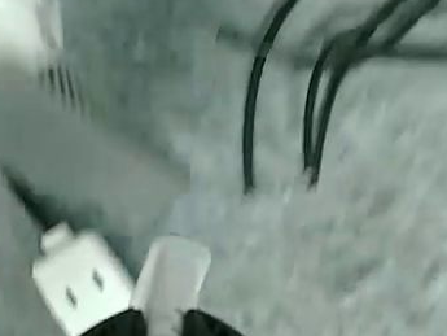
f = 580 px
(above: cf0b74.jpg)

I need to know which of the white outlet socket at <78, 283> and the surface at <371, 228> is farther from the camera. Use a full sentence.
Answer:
From the camera's viewpoint, the farther of the white outlet socket at <78, 283> and the surface at <371, 228> is the surface at <371, 228>.
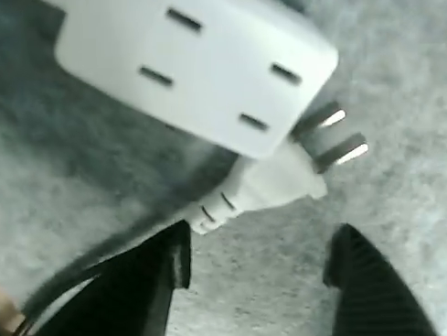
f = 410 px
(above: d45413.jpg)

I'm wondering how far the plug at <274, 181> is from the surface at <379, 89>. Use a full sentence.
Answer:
The distance of the surface at <379, 89> from the plug at <274, 181> is about 37 millimetres.
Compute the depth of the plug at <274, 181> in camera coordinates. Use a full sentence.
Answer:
The z-distance from the camera to the plug at <274, 181> is 116 millimetres.
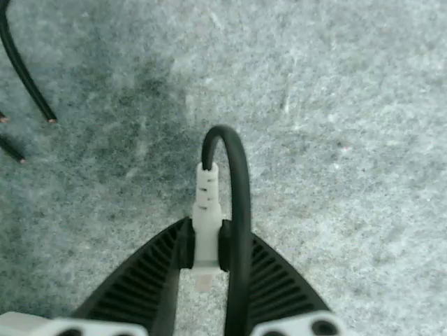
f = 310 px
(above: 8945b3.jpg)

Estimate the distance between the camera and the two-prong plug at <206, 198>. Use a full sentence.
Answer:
The distance between the camera and the two-prong plug at <206, 198> comes out to 121 millimetres.
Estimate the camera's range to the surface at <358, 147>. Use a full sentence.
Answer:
The camera sees the surface at <358, 147> at a depth of 148 millimetres.
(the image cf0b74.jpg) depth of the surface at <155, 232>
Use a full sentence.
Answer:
The estimated depth of the surface at <155, 232> from the camera is 240 millimetres.
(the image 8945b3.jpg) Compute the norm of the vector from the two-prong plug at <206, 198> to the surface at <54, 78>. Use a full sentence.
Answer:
The real-world distance between the two-prong plug at <206, 198> and the surface at <54, 78> is approximately 97 millimetres.
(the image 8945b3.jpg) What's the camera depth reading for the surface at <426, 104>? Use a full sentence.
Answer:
In camera coordinates, the surface at <426, 104> has a depth of 147 millimetres.
